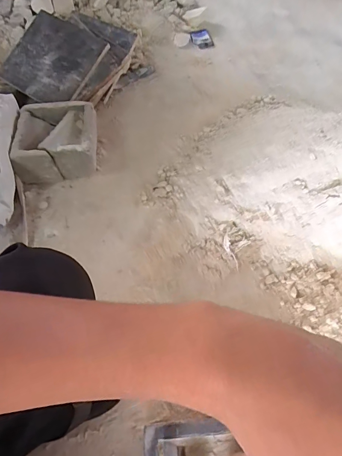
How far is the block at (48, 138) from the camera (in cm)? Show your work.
Edge pixels: (11, 144), (96, 144)
True span ≈ 22.9 cm
Span in pixels = 96 - 11 = 85 px
Focal length ≈ 340 px
Distance = focal length * true span / span in pixels = 340 * 22.9 / 85 = 91.6 cm
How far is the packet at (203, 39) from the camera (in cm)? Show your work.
Edge pixels: (191, 42), (211, 37)
True span ≈ 7.9 cm
Span in pixels = sqrt((211 - 191)^2 + (42 - 37)^2) = 21 px
Distance = focal length * true span / span in pixels = 340 * 7.9 / 21 = 127.9 cm
